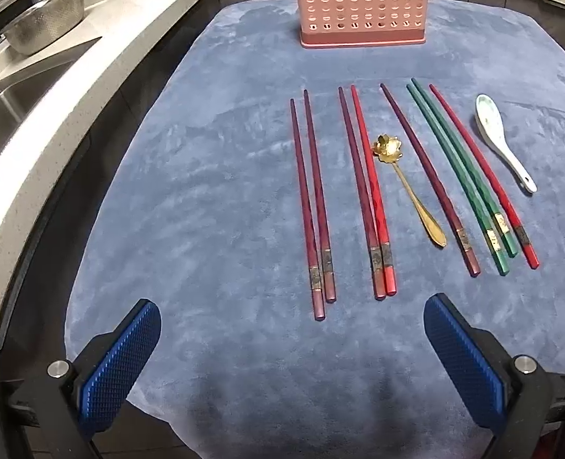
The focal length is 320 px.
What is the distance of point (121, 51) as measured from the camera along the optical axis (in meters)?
0.376

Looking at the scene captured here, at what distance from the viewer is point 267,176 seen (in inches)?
11.53

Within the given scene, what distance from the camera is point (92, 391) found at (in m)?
0.064

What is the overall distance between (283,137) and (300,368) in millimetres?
219

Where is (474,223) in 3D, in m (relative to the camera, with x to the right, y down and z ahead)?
(0.161, -0.002, 0.237)

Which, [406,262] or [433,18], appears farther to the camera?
[433,18]

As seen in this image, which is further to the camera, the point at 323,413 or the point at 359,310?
the point at 359,310

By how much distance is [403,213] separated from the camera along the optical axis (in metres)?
0.253

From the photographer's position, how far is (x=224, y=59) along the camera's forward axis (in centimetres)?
42.1

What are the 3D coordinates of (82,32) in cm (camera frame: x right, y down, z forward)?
(-45.5, -42.7, 51.7)

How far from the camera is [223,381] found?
209 mm

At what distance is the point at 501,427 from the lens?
5.1cm

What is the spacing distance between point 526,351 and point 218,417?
22.8 cm

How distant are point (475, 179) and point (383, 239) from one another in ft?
0.367

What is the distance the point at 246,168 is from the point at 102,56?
1.055 feet

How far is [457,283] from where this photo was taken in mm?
215

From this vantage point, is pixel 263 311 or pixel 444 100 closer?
pixel 263 311
